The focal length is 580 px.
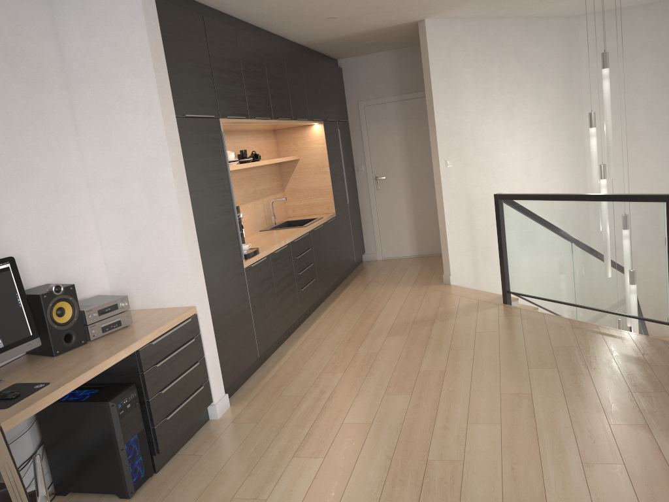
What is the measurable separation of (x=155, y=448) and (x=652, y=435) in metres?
2.53

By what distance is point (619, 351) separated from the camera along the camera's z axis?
3.88m

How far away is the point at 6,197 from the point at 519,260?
3889 millimetres

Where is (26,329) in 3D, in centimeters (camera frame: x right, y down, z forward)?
(-150, 38, 281)

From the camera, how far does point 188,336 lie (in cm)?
346

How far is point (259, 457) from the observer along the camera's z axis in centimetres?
315

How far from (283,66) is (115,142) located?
2.39m

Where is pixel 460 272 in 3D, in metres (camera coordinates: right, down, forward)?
(1.35, 0.23, 6.20)

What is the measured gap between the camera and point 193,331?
351cm

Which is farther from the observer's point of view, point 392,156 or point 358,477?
point 392,156

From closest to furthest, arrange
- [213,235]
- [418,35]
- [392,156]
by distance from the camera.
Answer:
[213,235] → [418,35] → [392,156]

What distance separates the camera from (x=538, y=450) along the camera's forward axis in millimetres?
2851

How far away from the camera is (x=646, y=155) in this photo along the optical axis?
685 centimetres

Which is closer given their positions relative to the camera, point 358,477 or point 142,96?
point 358,477

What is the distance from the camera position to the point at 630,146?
22.6 feet

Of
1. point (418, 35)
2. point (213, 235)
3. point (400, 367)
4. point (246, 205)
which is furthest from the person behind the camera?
point (418, 35)

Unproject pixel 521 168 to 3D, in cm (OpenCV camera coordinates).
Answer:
(210, -93, 651)

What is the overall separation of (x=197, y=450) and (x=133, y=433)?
490 mm

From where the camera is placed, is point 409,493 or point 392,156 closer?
point 409,493

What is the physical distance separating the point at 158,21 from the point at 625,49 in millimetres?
5568

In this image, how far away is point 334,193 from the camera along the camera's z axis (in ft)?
22.2

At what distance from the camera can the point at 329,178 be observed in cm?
665

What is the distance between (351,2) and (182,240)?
247 centimetres
